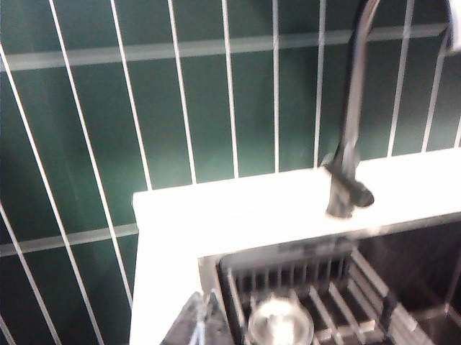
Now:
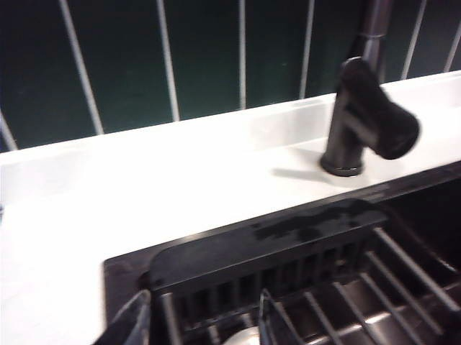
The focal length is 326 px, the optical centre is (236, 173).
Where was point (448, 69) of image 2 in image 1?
[424, 150]
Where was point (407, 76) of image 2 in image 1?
[391, 154]
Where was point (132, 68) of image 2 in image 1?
[215, 150]
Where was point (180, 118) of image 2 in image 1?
[239, 177]
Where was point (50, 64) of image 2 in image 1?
[174, 147]
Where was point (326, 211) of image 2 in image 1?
[322, 240]
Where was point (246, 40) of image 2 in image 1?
[281, 135]
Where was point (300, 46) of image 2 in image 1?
[314, 138]
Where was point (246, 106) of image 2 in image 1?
[279, 171]
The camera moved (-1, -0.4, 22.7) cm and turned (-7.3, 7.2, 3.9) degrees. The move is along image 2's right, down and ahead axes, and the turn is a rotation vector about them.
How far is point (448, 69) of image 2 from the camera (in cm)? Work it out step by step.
In image 1: (424, 150)
Lens distortion: small
With the camera's turn undone = (424, 150) rotated by (7.3, -7.2, -3.9) degrees = (373, 99)
Disparity in x = 373 - 448 = -75 px
Pixels from centre = 373 - 236 = 137 px
Depth = (focal length * move right - pixels from centre * move ahead) / disparity = (326 * (-1) - 137 * 22.7) / (-75) = (-326 - 3109.9) / (-75) = -3435.9 / (-75) = 45.8 cm
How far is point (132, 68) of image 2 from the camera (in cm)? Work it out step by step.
In image 1: (215, 150)
Lens distortion: small
With the camera's turn undone = (215, 150) rotated by (7.3, -7.2, -3.9) degrees = (170, 110)
Disparity in y = 110 - 68 = 42 px
Pixels from centre = 110 - 173 = -63 px
Depth = (focal length * move down - pixels from centre * move ahead) / disparity = (326 * (-0.4) - (-63) * 22.7) / 42 = (-130.4 - (-1430.1)) / 42 = 1299.7 / 42 = 30.9 cm
